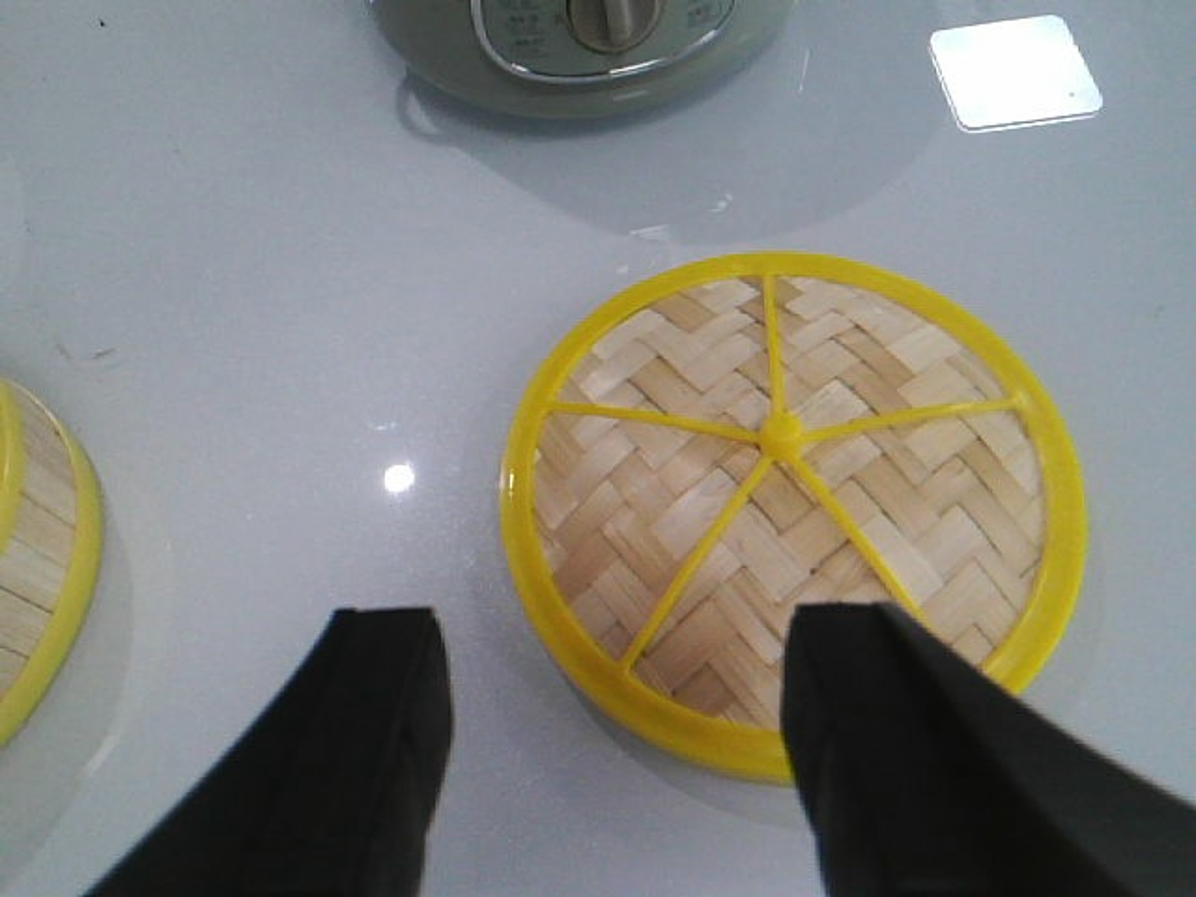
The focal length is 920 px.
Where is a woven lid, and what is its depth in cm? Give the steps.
Location: (767, 434)
Edge pixels: (526, 604), (1046, 400)
Size in pixels = sqrt((1046 - 526)^2 + (604 - 400)^2) = 559 px
True size ≈ 21.6 cm
Depth = focal length * true size / size in pixels = 920 * 21.6 / 559 = 35.5 cm
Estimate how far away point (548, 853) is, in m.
0.316
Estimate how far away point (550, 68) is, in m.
0.427
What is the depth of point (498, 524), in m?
0.381
